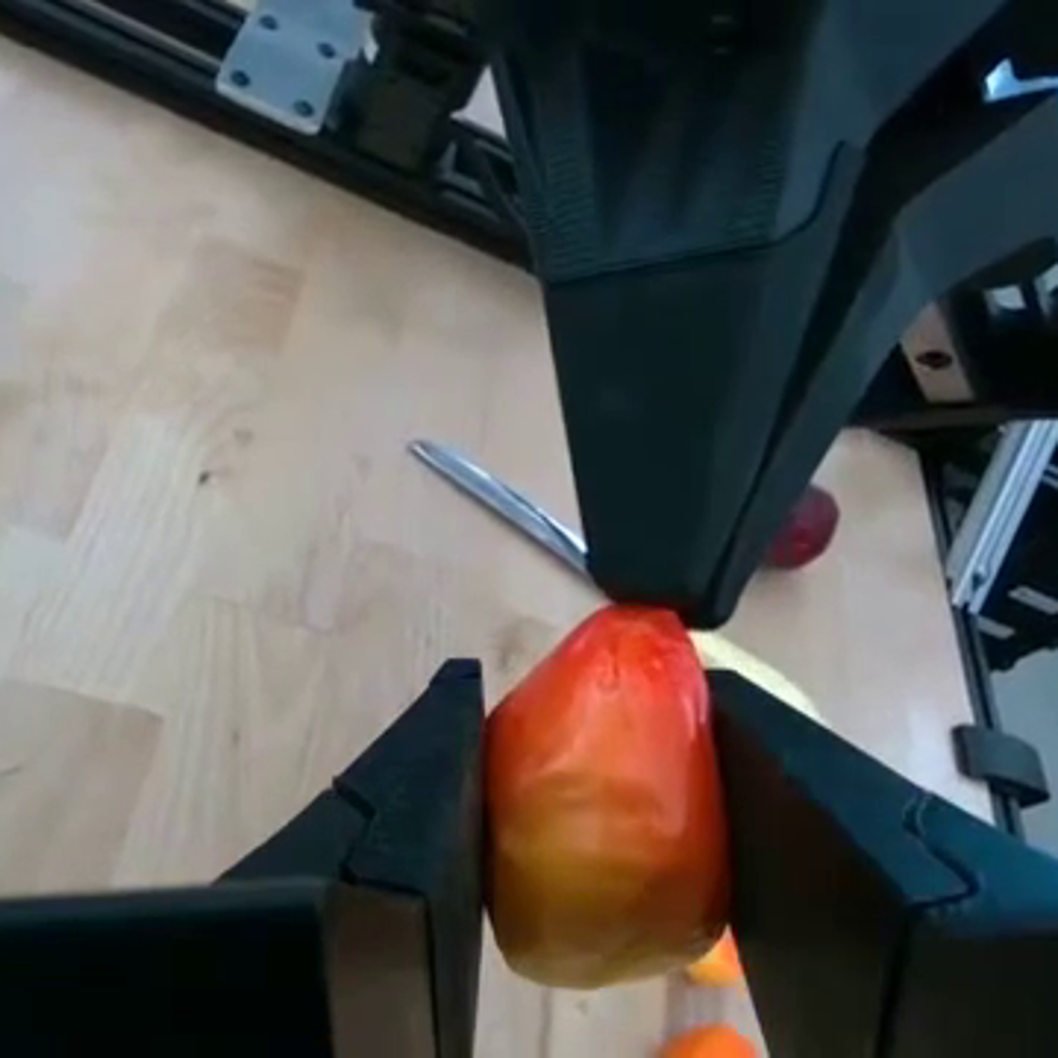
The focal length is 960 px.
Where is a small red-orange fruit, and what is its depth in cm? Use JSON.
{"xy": [598, 794], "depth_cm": 8.6}
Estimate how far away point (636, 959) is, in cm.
8.7
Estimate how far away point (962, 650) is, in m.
0.50
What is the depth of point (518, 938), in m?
0.09
